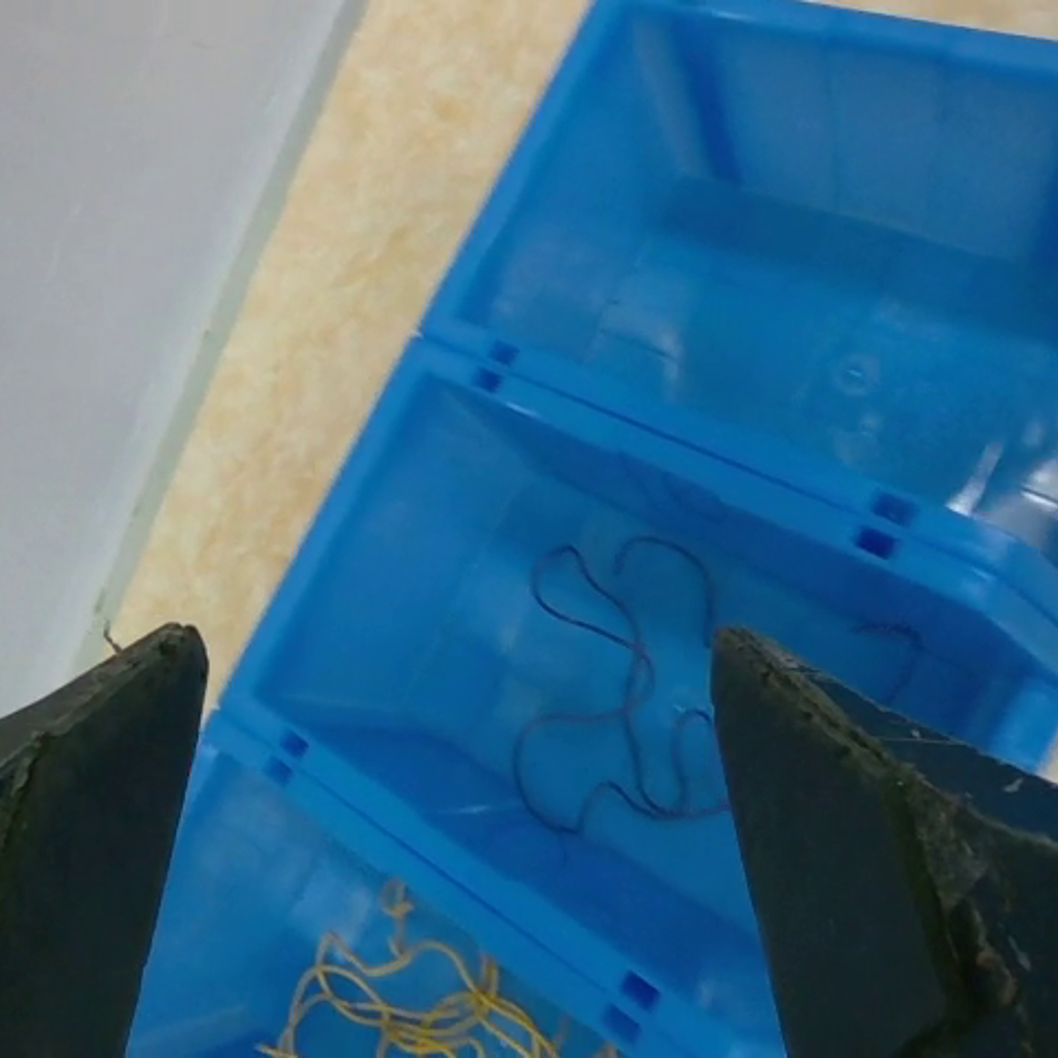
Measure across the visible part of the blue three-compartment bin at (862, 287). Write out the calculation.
True size ~ 24.3 cm
Edge pixels: (379, 398), (1046, 750)
Size in pixels = sqrt((1046 - 379)**2 + (750 - 398)**2) = 754 px
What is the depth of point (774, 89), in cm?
34.5
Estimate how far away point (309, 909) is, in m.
0.414
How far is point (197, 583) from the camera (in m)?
0.502
